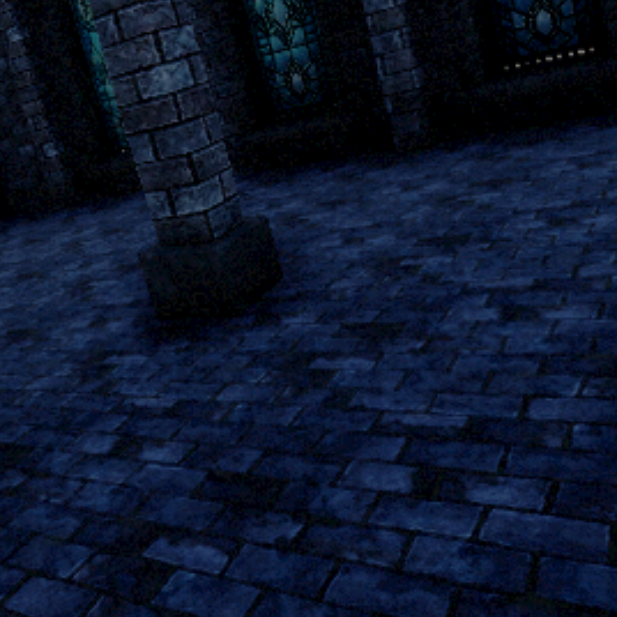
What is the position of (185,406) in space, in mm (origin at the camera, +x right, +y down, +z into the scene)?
(-670, 495, 3899)

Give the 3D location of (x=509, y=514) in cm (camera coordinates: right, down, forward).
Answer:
(62, 65, 270)

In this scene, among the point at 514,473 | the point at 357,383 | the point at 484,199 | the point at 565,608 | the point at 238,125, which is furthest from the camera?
the point at 238,125

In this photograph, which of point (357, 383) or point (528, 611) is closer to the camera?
point (528, 611)

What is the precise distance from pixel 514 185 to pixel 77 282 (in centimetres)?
400

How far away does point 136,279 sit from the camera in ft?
21.1

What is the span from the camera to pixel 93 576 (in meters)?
2.75

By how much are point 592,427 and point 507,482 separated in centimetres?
45

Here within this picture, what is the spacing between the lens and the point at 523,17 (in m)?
8.43

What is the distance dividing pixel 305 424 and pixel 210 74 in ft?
25.0

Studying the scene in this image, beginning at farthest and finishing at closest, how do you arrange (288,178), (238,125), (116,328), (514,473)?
1. (238,125)
2. (288,178)
3. (116,328)
4. (514,473)

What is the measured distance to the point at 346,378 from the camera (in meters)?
3.83

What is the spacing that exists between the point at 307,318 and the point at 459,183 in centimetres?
298

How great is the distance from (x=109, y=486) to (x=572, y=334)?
2.25 meters

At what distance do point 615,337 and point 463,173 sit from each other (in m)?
3.90

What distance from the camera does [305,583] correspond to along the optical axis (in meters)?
2.55

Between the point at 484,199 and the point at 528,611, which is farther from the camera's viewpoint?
the point at 484,199

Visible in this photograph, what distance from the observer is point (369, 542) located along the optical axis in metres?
2.68

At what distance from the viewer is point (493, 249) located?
16.9ft

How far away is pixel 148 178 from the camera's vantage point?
16.0 feet

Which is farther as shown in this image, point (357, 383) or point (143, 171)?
point (143, 171)

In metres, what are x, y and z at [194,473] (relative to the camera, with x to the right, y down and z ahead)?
(-0.52, 0.70, 3.28)

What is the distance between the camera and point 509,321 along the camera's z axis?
13.4 feet
